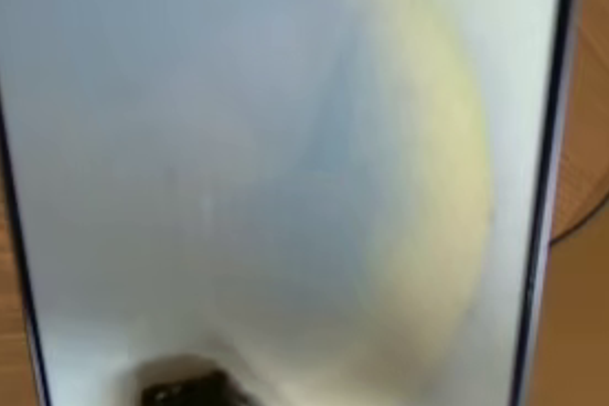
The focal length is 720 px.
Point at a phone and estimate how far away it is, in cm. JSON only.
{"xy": [279, 49], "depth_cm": 8.6}
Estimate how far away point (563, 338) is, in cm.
82.6
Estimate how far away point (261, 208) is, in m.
0.096
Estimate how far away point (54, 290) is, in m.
0.099
